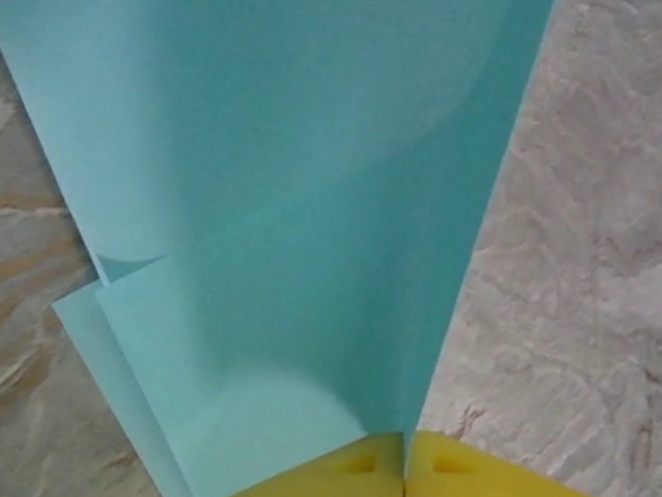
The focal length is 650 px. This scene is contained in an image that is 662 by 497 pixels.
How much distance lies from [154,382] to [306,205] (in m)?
0.037

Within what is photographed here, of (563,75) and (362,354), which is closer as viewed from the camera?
(362,354)

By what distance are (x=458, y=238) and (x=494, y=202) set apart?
16 mm

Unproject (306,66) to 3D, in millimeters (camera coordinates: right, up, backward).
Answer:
(-4, 31, -109)

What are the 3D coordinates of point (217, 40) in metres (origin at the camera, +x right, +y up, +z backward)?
(-0.017, 0.031, -0.098)

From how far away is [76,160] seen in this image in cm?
8.6

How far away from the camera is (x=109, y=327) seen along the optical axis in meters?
0.090

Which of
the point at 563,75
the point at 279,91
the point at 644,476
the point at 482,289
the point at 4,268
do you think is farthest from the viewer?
the point at 644,476

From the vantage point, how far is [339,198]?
11.4 cm

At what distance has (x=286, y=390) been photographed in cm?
10.7

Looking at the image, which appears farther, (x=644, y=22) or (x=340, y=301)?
(x=644, y=22)

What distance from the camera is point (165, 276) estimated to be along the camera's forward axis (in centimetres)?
9.4

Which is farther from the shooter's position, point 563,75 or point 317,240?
point 563,75

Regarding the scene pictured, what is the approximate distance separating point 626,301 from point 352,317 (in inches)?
4.25

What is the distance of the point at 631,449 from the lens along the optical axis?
0.187 m

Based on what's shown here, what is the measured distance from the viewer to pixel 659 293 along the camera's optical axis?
0.652 feet

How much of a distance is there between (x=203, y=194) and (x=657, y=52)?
17.0 centimetres

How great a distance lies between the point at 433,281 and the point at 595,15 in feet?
0.325

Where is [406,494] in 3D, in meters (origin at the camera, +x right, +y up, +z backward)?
(0.008, -0.027, -0.072)

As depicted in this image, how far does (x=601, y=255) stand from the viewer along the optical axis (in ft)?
0.573

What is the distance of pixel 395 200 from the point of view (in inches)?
4.86

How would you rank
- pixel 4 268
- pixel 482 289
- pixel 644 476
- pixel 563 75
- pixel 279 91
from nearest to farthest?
pixel 4 268 → pixel 279 91 → pixel 482 289 → pixel 563 75 → pixel 644 476

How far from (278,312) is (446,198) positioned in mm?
47
